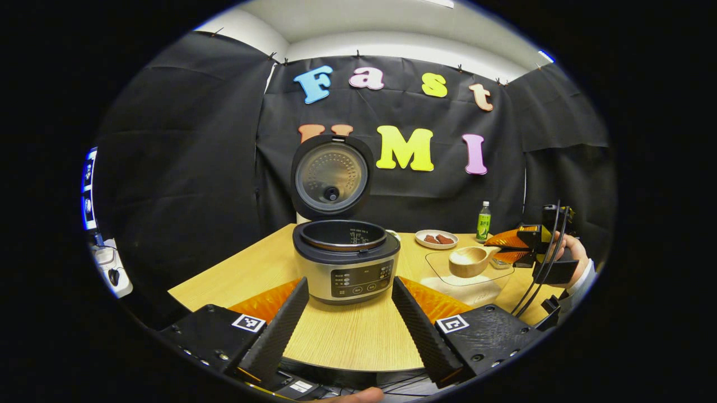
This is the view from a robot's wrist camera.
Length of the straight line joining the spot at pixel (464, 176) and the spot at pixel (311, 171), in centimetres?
94.9 cm
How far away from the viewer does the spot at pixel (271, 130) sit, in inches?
36.7 in
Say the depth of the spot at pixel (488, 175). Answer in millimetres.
922 mm
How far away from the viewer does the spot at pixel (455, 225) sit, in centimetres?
100.6 cm
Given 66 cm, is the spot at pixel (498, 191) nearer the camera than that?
no
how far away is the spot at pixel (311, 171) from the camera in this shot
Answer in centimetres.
43.7 cm
